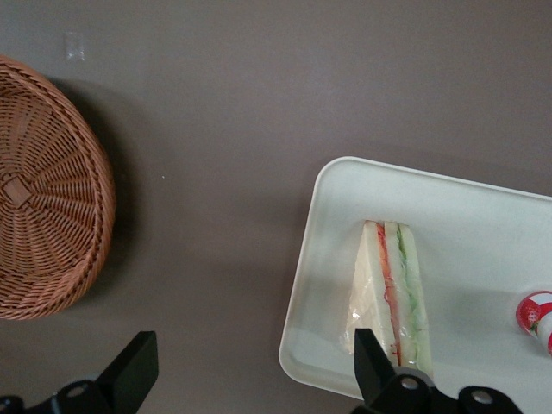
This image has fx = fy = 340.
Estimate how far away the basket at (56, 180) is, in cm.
36.3
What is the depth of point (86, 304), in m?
0.431
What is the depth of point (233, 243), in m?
0.381
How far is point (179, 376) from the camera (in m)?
0.429
